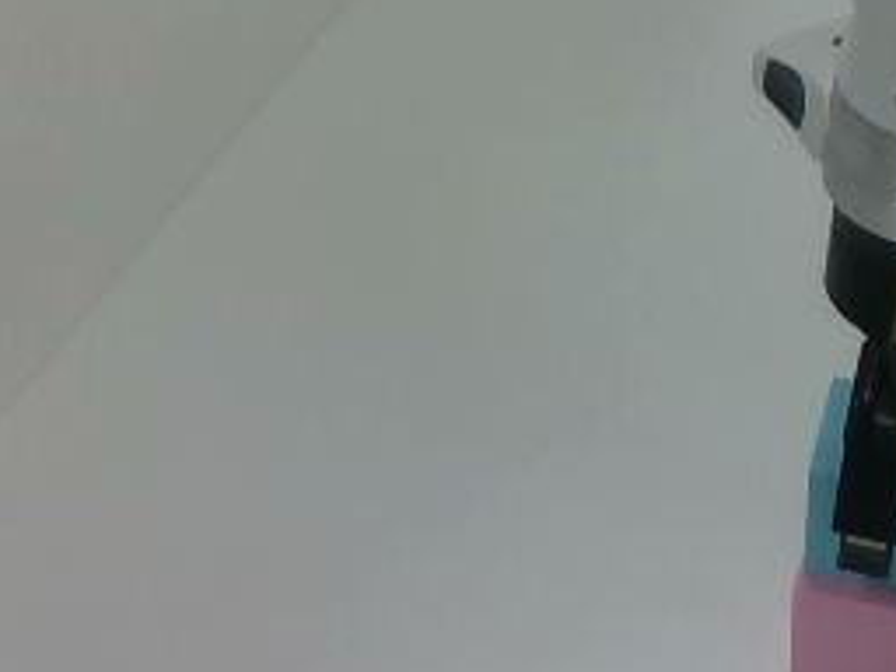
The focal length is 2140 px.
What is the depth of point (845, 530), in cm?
82.6
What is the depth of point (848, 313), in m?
0.815
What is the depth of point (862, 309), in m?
0.808
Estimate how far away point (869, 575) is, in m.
0.864
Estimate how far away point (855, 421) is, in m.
0.802
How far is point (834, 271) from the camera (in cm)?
81.6
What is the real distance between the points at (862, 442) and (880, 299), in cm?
5.4
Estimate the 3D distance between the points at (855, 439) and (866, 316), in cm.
4.7
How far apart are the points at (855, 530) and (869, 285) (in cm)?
9.9
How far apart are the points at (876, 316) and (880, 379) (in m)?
0.029
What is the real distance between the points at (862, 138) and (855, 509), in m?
0.159
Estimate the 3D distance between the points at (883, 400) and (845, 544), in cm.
8.4
